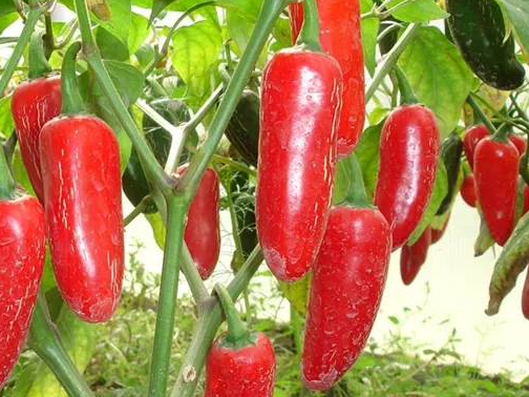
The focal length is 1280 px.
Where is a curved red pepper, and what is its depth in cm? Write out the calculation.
Position in the image: (297, 158)
Endpoints: (287, 279), (305, 50)
Apparent span = √((305 - 287)² + (279 - 50)²) = 230 px
True span ≈ 7.2 cm
Distance = focal length × true span / apparent span = 1280 × 7.2 / 230 = 40.1 cm
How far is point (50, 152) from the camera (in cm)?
41.7
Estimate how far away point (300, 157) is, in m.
0.40
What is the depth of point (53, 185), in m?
0.42
